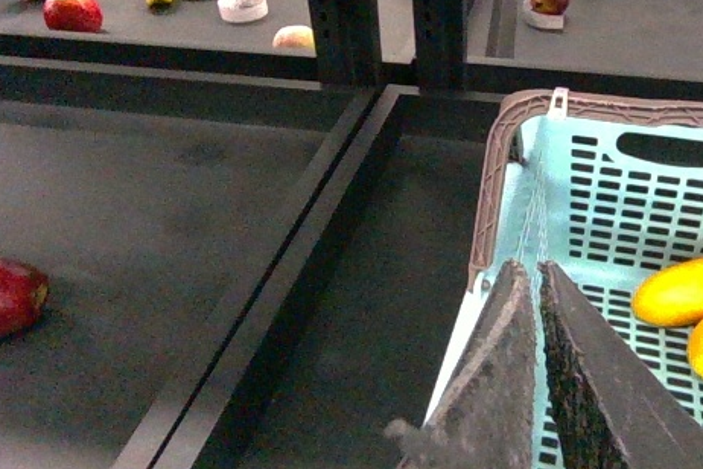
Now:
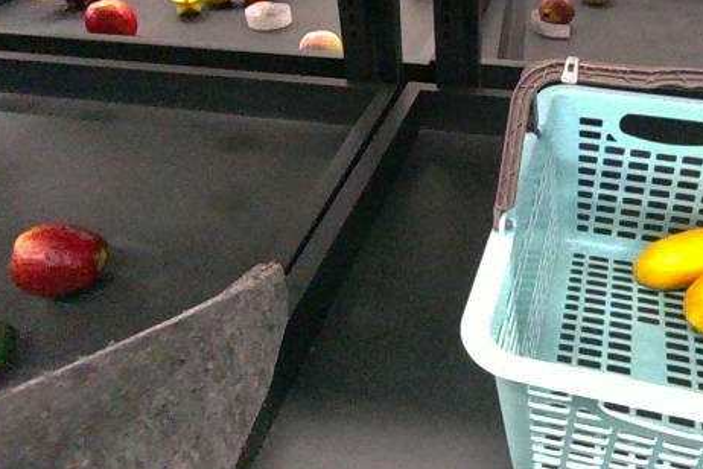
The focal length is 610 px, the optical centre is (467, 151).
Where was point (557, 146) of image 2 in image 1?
[547, 167]
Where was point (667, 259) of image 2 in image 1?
[669, 294]
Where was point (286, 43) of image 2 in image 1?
[260, 39]
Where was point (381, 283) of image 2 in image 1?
[352, 320]
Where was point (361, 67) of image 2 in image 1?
[335, 69]
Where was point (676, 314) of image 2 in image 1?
[678, 355]
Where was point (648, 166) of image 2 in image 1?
[649, 189]
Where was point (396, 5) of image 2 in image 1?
[373, 0]
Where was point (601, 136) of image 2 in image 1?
[596, 156]
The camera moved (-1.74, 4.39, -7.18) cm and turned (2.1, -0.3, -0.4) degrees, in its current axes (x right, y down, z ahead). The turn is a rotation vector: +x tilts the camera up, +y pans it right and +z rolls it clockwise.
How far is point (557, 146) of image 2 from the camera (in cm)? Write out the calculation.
In image 1: (547, 167)
Lens distortion: small
Without the rotation = (547, 167) rotated by (-2.1, 0.3, 0.4) degrees = (550, 190)
Parallax in y = 190 - 146 = 44 px
Pixels from centre = 190 - 151 = 39 px
Depth = (focal length * move down - pixels from centre * move ahead) / parallax = (610 * 4.39 - 39 * (-7.18)) / 44 = (2677.9 - (-280.02)) / 44 = 2957.92 / 44 = 67.2 cm
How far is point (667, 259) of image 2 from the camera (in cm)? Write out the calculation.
In image 1: (669, 294)
Lens distortion: small
Without the rotation = (669, 294) rotated by (-2.1, 0.3, 0.4) degrees = (673, 320)
Parallax in y = 320 - 259 = 61 px
Pixels from centre = 320 - 151 = 169 px
Depth = (focal length * move down - pixels from centre * move ahead) / parallax = (610 * 4.39 - 169 * (-7.18)) / 61 = (2677.9 - (-1213.42)) / 61 = 3891.32 / 61 = 63.8 cm
